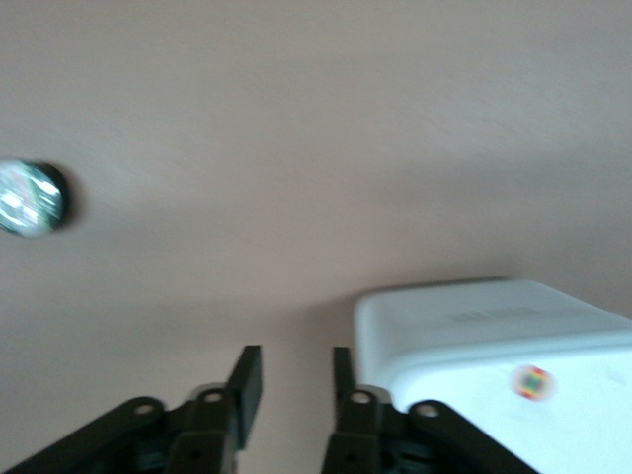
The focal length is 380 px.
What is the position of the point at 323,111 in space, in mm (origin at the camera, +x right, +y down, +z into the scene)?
(3, -92, 270)

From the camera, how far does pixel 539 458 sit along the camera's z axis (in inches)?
7.03

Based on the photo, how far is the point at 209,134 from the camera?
271 millimetres

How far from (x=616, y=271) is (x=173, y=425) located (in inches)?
13.14

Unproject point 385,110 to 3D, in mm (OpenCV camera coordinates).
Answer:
(47, -93, 271)

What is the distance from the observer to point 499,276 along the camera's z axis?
0.296 m

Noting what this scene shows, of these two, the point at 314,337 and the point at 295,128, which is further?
the point at 314,337

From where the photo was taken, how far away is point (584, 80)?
0.270 m

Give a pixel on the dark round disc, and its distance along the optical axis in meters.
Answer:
[29, 197], 0.258 meters

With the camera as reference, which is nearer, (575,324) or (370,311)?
(575,324)

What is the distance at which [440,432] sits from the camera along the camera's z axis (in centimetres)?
10.1

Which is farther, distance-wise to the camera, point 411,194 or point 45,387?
point 45,387

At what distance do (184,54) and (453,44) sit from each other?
0.187m

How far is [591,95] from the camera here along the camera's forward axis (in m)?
0.272

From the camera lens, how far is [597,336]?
0.182 metres

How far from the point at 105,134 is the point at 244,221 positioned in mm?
115

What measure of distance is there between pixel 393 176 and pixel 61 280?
26.2 centimetres

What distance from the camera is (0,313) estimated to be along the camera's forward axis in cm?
29.1
